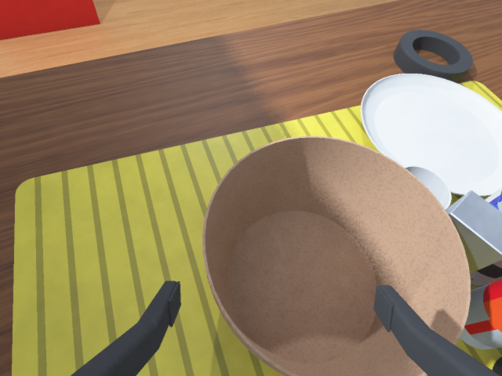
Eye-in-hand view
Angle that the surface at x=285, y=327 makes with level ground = 0 degrees
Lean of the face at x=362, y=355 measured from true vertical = 16 degrees
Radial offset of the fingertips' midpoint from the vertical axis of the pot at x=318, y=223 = 7 cm
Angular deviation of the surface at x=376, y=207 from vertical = 10 degrees
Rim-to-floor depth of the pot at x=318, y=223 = 10 cm
